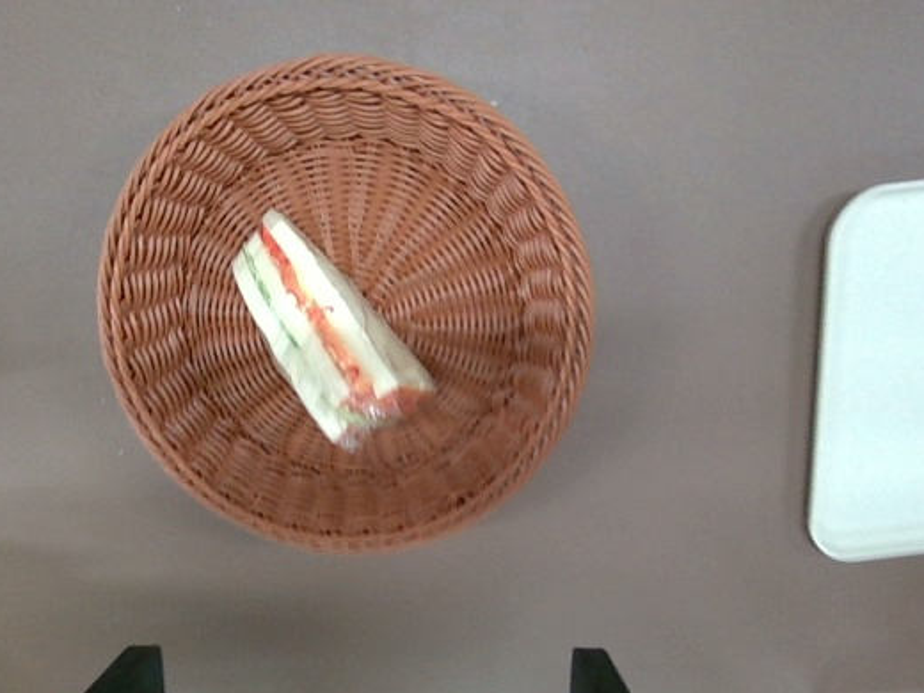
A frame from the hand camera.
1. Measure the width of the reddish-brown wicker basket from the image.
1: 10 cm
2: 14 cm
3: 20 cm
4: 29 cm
4
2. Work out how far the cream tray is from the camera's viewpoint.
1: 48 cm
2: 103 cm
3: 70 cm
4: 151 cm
1
